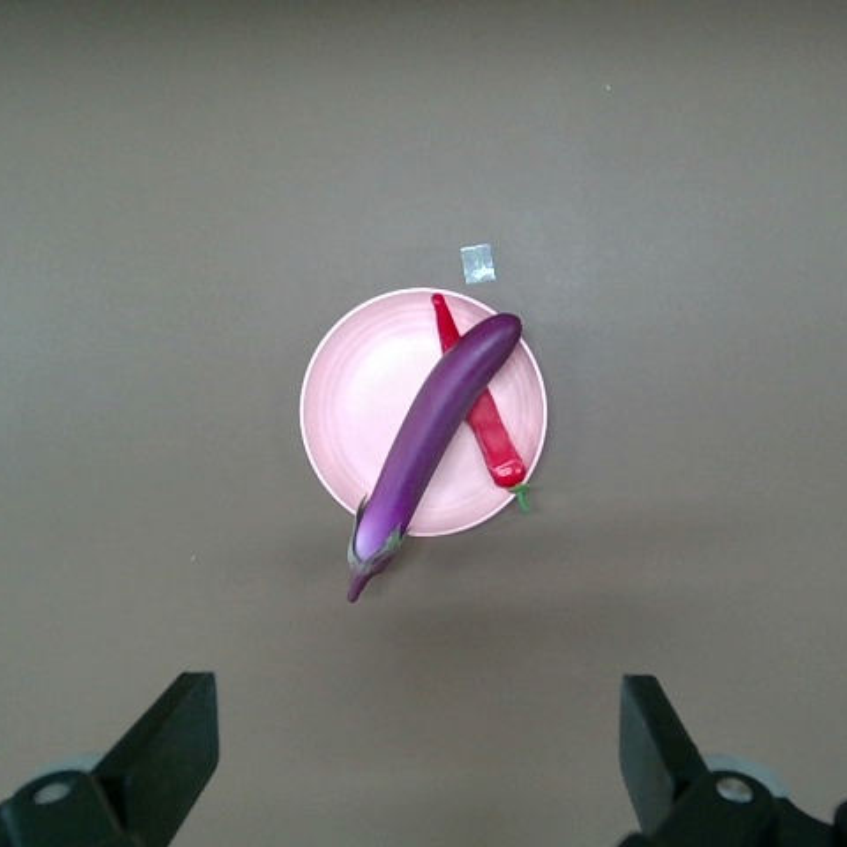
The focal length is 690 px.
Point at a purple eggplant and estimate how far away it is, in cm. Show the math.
Location: (468, 366)
Endpoints: (351, 567), (498, 315)
Apparent span = √((498 − 351)² + (567 − 315)²) = 292 px
Actual span ≈ 22.2 cm
Depth = focal length × actual span / apparent span = 690 × 22.2 / 292 = 52.5 cm
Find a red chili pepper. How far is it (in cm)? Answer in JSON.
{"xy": [500, 454], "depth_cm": 53.0}
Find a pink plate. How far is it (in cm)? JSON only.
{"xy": [366, 371], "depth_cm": 56.3}
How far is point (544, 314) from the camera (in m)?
0.56
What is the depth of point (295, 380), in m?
0.57
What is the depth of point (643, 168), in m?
0.55
